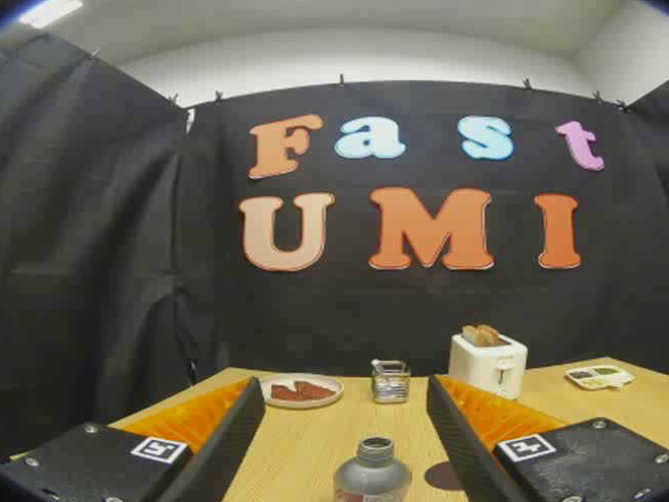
<question>How far does the point at x=484, y=141 lie from the point of view of this shot in millimetres?</question>
<answer>912</answer>
<question>How far does the white toaster located at x=486, y=362 lie from the point of view of this shot in millimetres?</question>
<answer>539</answer>
<question>How far does the point at x=208, y=220 lie from the point of view of this shot in millimetres?</question>
<answer>1114</answer>
<question>How far does the point at x=107, y=76 lie from the point of view of this shot in millimetres?</question>
<answer>851</answer>
<question>How far does the point at x=158, y=383 lie from the point of view of this shot in millimetres?</question>
<answer>909</answer>
<question>How far does the point at x=401, y=414 lie from the point of view of this shot in millimetres?</question>
<answer>574</answer>
<question>how far away is the point at x=202, y=49 from the camera in this shot
Report lengths in millimetres.</question>
<answer>1539</answer>
